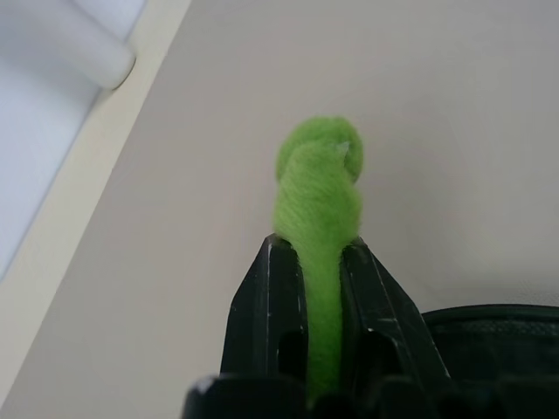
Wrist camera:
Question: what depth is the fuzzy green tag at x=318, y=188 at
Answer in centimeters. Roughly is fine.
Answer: 8 centimeters

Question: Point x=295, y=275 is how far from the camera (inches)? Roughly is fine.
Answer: 3 inches

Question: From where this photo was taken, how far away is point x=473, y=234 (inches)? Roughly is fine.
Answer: 5 inches

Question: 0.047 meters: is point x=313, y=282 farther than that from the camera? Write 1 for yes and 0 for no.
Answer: 1

